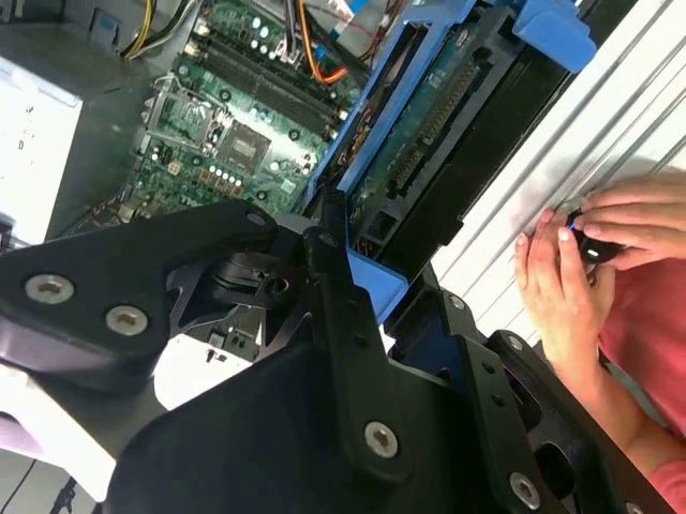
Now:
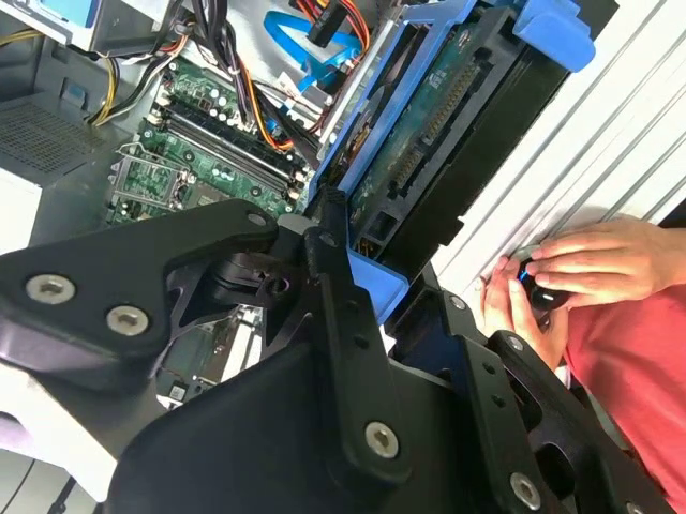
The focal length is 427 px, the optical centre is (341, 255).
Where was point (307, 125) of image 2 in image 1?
[358, 52]
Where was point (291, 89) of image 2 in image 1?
[342, 10]
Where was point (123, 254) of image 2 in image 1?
on the gripper
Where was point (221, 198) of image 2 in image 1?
[257, 142]
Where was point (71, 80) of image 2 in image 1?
[102, 11]
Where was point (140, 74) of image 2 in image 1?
[177, 3]
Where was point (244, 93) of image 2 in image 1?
[294, 18]
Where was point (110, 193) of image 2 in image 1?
[141, 136]
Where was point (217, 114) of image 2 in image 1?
[257, 45]
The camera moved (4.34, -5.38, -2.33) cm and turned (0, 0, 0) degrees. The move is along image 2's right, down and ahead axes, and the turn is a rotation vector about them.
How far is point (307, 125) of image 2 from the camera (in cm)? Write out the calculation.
In image 1: (358, 52)
Lens distortion: small
Corrected for the turn = (358, 52) rotated by (0, 0, 0) degrees = (358, 52)
Parallax in y = 52 - 125 = -73 px
Pixels from centre = 52 - 255 = -203 px
Depth = (focal length * move down - pixels from centre * move ahead) / parallax = (427 * (-5.38) - (-203) * (-2.33)) / (-73) = (-2297.26 - 472.99) / (-73) = -2770.25 / (-73) = 37.9 cm
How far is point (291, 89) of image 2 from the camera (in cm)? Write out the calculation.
In image 1: (342, 10)
Lens distortion: small
Corrected for the turn = (342, 10) rotated by (0, 0, 0) degrees = (342, 10)
Parallax in y = 10 - 89 = -79 px
Pixels from centre = 10 - 255 = -245 px
Depth = (focal length * move down - pixels from centre * move ahead) / parallax = (427 * (-5.38) - (-245) * (-2.33)) / (-79) = (-2297.26 - 570.85) / (-79) = -2868.11 / (-79) = 36.3 cm
